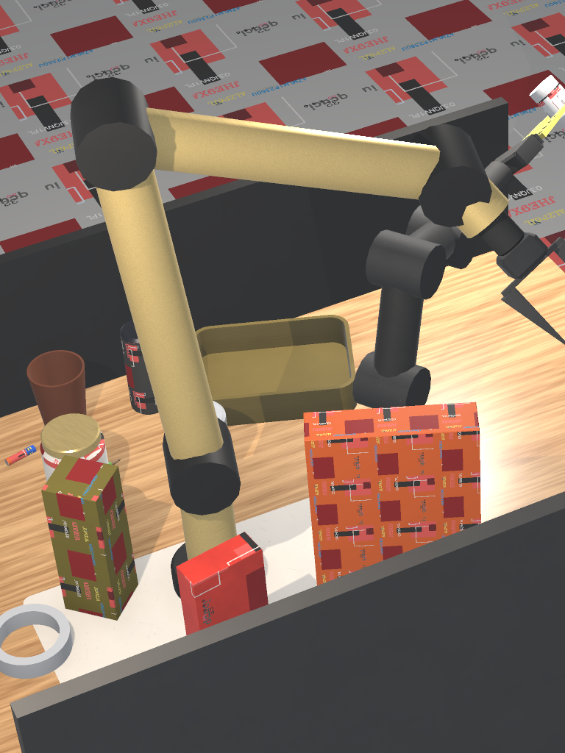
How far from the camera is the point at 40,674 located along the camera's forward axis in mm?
2395

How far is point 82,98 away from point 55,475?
0.509m

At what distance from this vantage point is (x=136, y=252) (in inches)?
83.91

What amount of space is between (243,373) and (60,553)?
0.497 meters

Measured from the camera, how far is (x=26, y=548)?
2.569 metres

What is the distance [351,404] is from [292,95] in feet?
6.652

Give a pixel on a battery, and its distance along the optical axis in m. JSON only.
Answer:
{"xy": [20, 455], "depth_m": 2.697}

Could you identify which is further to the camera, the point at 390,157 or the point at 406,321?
the point at 406,321

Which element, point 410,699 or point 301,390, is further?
point 301,390

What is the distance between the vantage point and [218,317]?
295.4cm

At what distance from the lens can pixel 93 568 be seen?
7.906 ft

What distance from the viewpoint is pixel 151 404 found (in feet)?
8.988

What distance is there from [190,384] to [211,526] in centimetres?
22.2

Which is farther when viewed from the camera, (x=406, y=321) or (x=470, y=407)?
(x=406, y=321)

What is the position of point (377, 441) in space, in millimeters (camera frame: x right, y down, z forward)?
(107, 73, 2242)

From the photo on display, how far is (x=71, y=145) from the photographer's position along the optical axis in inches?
178.46

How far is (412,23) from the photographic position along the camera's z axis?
4841mm

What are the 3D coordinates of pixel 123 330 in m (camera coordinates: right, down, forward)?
(-0.213, -0.062, 2.688)
